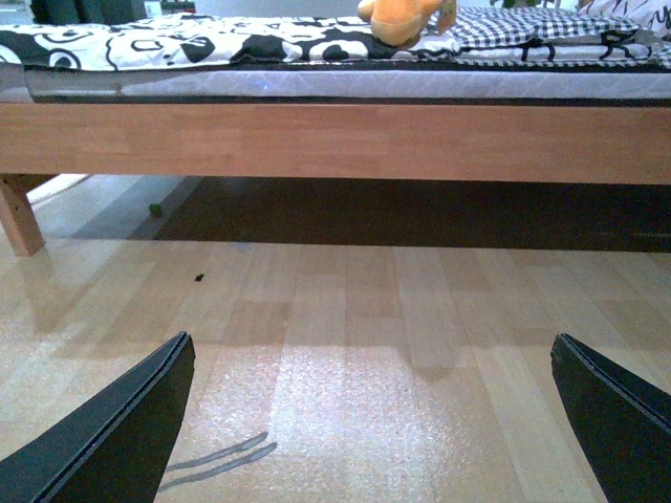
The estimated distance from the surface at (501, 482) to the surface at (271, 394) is 396 mm.
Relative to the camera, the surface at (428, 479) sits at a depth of 603 mm.
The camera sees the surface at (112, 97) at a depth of 920 mm.
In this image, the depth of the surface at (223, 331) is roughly 894 mm.
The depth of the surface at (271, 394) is 752 mm.
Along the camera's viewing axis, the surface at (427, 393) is 751 mm out.
